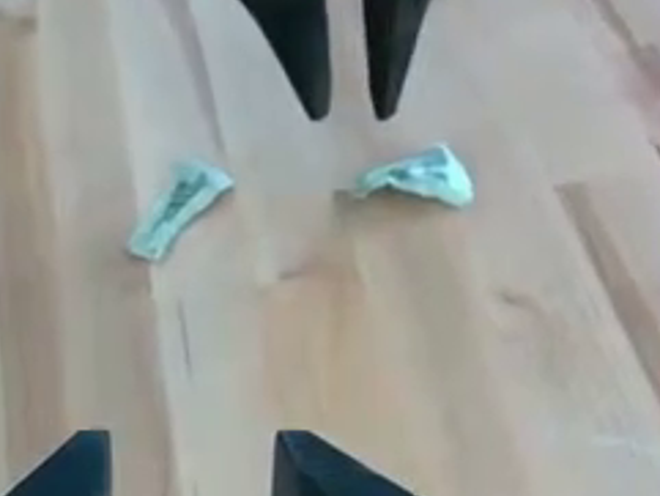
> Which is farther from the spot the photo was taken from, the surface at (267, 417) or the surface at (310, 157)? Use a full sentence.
Ranking the surface at (267, 417) and the surface at (310, 157) by depth, the farther comes out as the surface at (310, 157).
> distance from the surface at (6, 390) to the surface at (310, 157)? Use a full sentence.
The real-world distance between the surface at (6, 390) and the surface at (310, 157) is approximately 0.178 m.
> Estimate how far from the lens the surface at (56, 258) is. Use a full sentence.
From the viewpoint of this photo, the surface at (56, 258) is 0.413 m away.
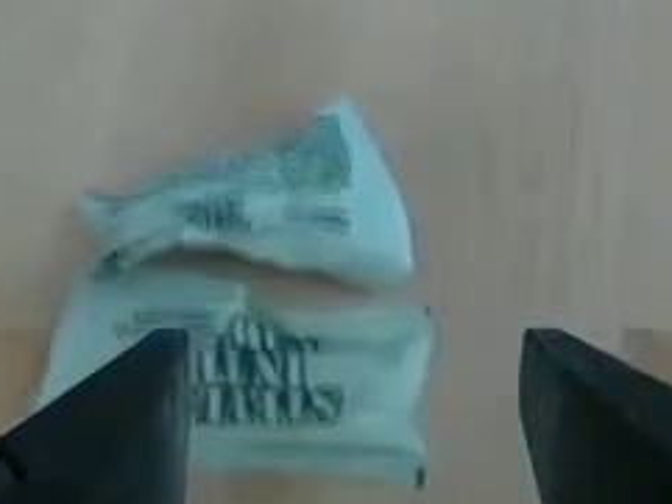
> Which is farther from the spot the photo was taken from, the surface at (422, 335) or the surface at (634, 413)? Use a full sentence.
Ranking the surface at (422, 335) and the surface at (634, 413) by depth, the farther comes out as the surface at (422, 335).
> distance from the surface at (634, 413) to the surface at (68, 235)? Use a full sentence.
The real-world distance between the surface at (634, 413) and the surface at (68, 235) is approximately 0.103 m.
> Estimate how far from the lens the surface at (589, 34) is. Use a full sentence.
From the viewpoint of this photo, the surface at (589, 34) is 0.159 m away.
